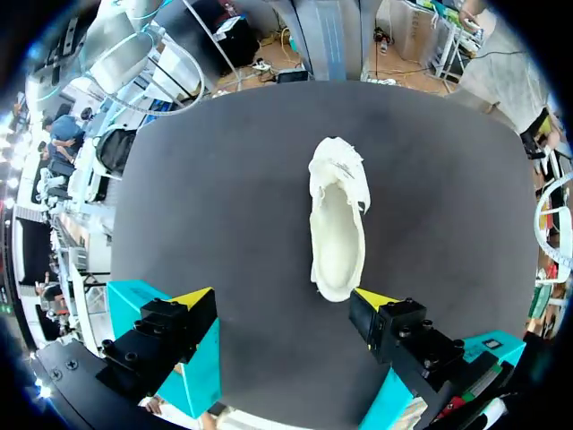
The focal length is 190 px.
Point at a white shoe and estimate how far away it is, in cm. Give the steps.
Location: (339, 225)
Edges: (310, 220), (361, 219)
Size in the image = sqrt((361 - 310)^2 + (220 - 219)^2) = 51 px
Physical size: about 7.3 cm
Depth = focal length * physical size / size in the image = 190 * 7.3 / 51 = 27.2 cm
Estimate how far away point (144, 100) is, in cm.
208.0
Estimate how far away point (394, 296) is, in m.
0.299
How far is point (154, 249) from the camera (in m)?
0.477
